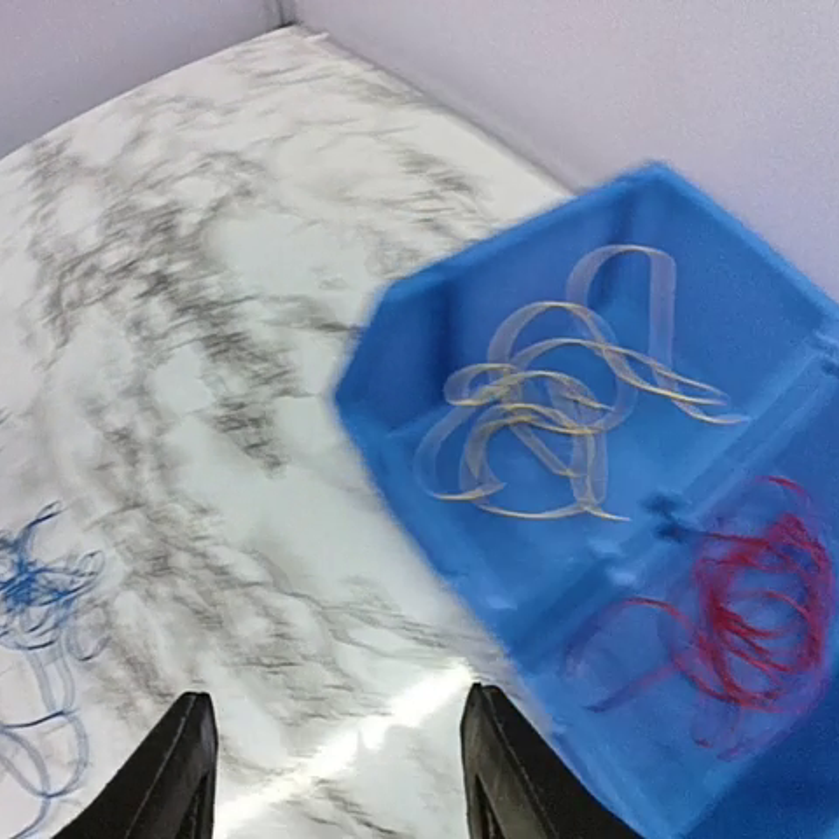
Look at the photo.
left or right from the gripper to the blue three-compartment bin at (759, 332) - right
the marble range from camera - 42.4 cm
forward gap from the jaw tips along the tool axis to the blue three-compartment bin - 20.7 cm
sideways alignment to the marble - 16.6 cm to the left
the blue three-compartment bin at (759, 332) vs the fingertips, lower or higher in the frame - higher
